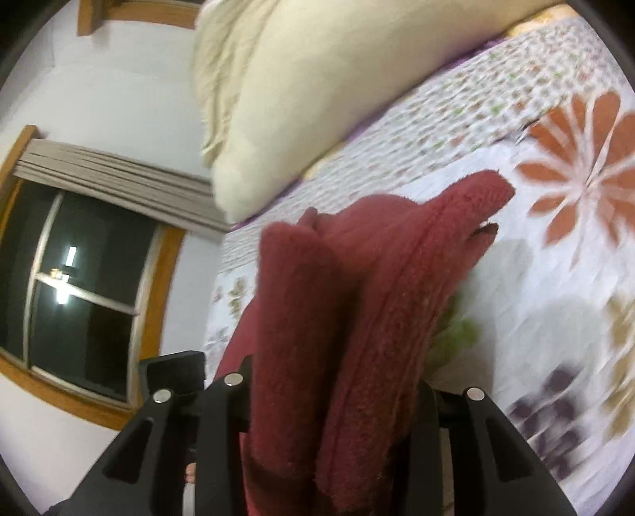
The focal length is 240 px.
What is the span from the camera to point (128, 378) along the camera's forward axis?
3.481 ft

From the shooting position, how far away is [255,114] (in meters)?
0.438

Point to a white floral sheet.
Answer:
(556, 246)

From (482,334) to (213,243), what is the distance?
1535 mm

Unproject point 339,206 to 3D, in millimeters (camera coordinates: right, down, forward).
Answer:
(39, -108, 409)

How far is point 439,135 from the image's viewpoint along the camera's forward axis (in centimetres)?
25.1

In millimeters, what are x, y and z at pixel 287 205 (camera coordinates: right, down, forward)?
(-80, -171, 622)

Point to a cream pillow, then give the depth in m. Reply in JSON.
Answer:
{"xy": [318, 91], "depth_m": 0.329}

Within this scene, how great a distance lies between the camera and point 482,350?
5.88 inches

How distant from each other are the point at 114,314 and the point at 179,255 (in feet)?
1.961

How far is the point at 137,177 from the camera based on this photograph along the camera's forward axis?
1089 millimetres

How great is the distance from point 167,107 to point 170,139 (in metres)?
0.215

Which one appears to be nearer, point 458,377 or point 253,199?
point 458,377

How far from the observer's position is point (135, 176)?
1.083 m

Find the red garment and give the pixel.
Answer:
(357, 298)

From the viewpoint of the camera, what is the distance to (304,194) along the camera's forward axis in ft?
1.791

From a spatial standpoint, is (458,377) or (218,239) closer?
(458,377)

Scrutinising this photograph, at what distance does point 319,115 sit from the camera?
0.378m

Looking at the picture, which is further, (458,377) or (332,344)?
(458,377)

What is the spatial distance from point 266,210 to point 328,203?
35.1 centimetres
